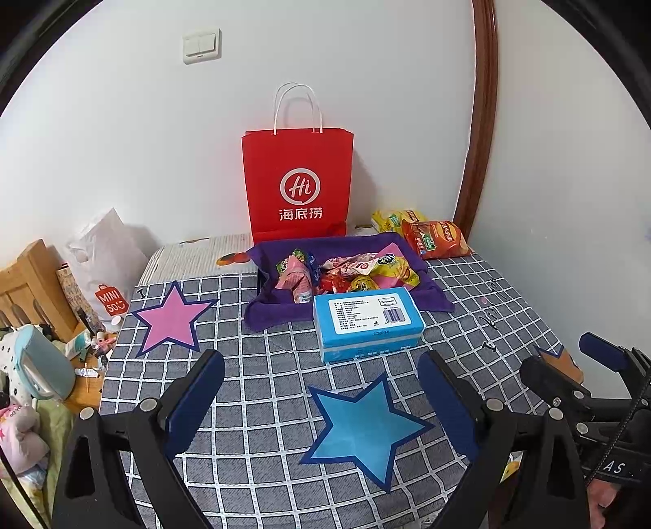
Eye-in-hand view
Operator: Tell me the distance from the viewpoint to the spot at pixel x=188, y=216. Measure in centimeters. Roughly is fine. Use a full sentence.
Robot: Measured from the camera, the spot at pixel x=188, y=216 is 58 cm away.
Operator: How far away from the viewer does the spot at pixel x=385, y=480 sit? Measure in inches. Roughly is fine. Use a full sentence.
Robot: In camera coordinates, the spot at pixel x=385, y=480 has a depth of 9 in.
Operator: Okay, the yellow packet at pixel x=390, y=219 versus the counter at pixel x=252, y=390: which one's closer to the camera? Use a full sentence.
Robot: In the depth comparison of the yellow packet at pixel x=390, y=219 and the counter at pixel x=252, y=390, the closer one is the counter.
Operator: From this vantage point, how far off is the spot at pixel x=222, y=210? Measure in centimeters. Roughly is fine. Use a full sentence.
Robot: From the viewpoint of this photo, the spot at pixel x=222, y=210 is 60 cm away.
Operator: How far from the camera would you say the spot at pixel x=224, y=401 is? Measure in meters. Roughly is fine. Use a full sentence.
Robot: The spot at pixel x=224, y=401 lies at roughly 0.30 m from the camera.
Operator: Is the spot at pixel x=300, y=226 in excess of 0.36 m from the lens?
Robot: Yes
